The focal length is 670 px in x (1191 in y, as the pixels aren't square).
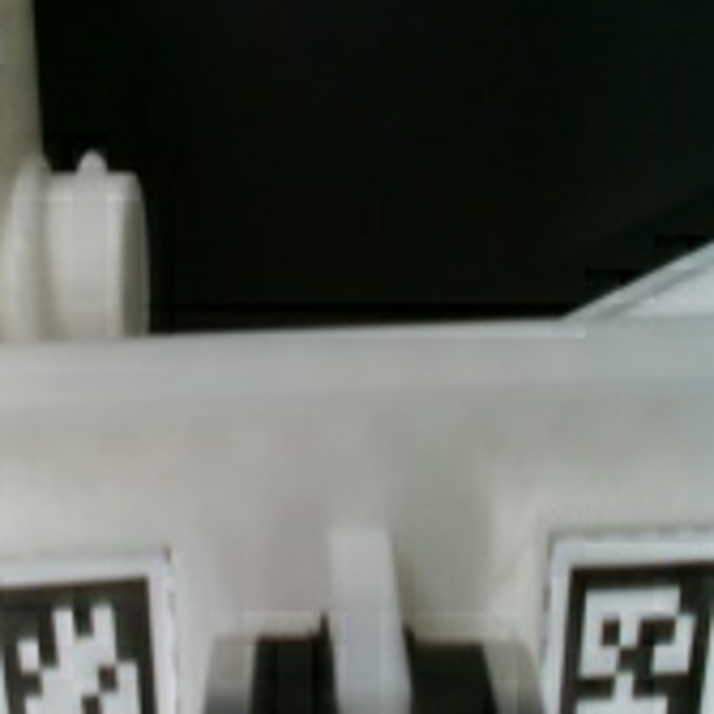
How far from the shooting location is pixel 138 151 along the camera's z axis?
0.454 ft

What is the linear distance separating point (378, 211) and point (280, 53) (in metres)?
0.028

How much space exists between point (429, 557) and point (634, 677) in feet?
0.119

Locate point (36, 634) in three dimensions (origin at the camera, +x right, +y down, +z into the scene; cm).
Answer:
(-5.0, 2.4, 10.3)

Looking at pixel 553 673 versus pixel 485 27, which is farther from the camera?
pixel 485 27

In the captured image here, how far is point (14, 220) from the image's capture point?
105mm

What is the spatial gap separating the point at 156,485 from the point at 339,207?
0.190 ft

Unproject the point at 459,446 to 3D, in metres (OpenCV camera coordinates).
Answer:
(0.016, 0.008, 0.105)

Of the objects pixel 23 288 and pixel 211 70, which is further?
pixel 211 70

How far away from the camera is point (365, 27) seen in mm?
138

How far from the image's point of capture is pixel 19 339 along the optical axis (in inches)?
4.15

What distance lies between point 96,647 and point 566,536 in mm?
74

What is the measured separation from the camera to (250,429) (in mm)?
102

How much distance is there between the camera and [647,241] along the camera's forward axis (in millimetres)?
149

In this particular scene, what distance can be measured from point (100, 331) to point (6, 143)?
0.033m

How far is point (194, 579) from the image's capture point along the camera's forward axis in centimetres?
10.5

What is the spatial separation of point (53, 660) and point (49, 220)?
1.55 inches

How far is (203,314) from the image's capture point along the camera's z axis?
0.145 metres

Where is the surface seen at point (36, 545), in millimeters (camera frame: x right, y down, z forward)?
(-49, 16, 101)

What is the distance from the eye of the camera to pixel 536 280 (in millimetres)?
149

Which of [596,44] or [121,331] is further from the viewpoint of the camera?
[596,44]
